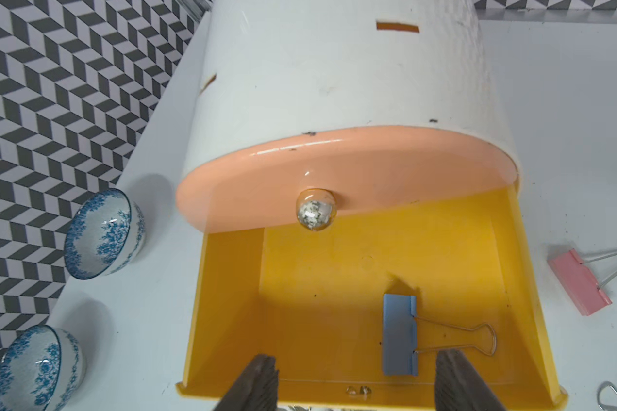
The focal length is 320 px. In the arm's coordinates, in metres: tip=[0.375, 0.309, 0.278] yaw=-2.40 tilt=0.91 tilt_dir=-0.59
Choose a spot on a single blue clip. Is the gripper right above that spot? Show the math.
Single blue clip: at (399, 334)
Spot straight below the gripper: (404, 342)
Error right in the picture ≈ -0.003 m
Error up in the picture ≈ 0.006 m
Picture right, in the arm's axes = (cos(yaw), sin(yaw)) = (cos(-2.40), sin(-2.40)) = (-0.737, -0.675)
Picture up, in the arm's axes = (-sin(yaw), cos(yaw)) = (0.675, -0.737)
Move = error right · picture right + error up · picture up = -0.003 · (-0.737, -0.675) + 0.006 · (0.675, -0.737) = (0.006, -0.002) m
Target = tip + move = (0.375, 0.309) + (0.006, -0.002) = (0.381, 0.307) m
Distance to move = √(0.006² + (-0.002)²) = 0.006 m
Lined up (within 0.02 m)? 0.006 < 0.02, so yes
